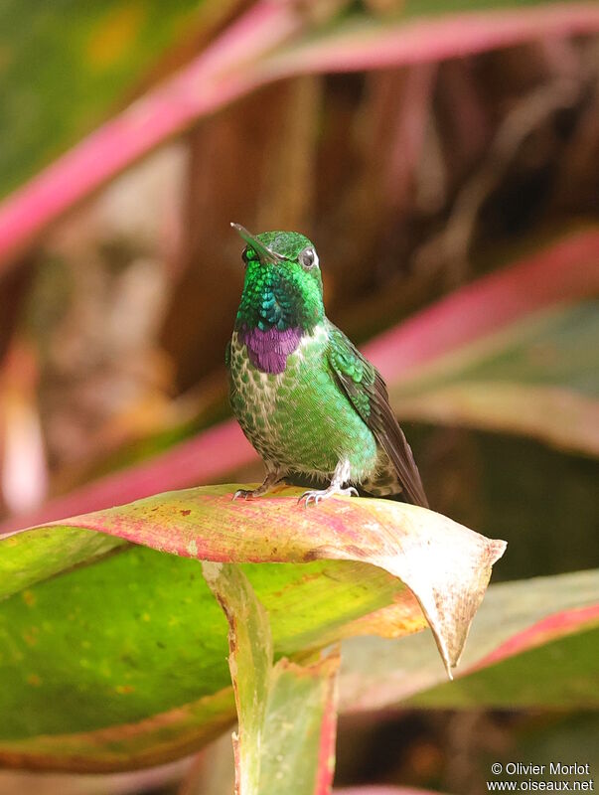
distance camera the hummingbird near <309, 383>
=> 301 millimeters
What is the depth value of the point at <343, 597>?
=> 255 millimeters
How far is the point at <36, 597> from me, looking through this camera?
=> 265 millimeters
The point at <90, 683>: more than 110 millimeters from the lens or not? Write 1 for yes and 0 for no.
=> 1
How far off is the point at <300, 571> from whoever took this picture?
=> 254 millimeters
